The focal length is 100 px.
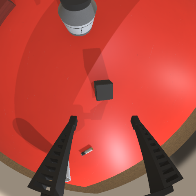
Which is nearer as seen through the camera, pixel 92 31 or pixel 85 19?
pixel 85 19

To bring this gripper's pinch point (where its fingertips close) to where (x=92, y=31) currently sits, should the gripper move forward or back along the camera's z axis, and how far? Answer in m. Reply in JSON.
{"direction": "forward", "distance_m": 0.035}

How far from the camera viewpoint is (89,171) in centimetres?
34.1

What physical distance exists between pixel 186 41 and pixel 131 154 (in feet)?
1.425

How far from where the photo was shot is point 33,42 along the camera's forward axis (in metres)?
0.137

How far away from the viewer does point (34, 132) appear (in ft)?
0.721

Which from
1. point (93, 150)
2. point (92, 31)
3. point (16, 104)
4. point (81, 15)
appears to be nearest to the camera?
point (81, 15)

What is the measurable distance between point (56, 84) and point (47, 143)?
0.186m

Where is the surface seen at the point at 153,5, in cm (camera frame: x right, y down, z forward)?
(13.4, -21.6, 12.8)

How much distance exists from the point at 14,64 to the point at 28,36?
0.222 feet

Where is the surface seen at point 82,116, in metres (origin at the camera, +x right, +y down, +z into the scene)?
(-0.035, 0.043, 0.217)

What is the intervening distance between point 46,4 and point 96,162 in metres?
0.484

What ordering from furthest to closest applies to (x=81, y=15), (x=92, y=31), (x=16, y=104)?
(x=16, y=104), (x=92, y=31), (x=81, y=15)

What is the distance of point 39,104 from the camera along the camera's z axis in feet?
0.624

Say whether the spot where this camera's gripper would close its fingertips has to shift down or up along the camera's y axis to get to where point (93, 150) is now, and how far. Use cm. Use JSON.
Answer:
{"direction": "down", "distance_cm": 14.1}

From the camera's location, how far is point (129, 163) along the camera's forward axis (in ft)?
1.172

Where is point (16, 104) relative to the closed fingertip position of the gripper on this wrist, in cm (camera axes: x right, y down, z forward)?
(-20.9, -0.8, 6.7)

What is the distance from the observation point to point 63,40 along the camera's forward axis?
0.148 metres

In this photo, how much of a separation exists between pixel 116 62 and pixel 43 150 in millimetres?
330

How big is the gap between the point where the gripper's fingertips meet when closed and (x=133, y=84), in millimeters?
125

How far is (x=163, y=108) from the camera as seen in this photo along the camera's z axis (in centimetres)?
24.7

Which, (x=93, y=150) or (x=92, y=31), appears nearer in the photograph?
(x=92, y=31)

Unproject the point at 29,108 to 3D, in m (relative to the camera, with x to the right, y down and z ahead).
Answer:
(-0.162, 0.025, 0.190)

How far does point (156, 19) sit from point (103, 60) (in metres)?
0.170

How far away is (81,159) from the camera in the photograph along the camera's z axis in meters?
0.289

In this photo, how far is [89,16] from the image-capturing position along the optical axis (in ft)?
0.263
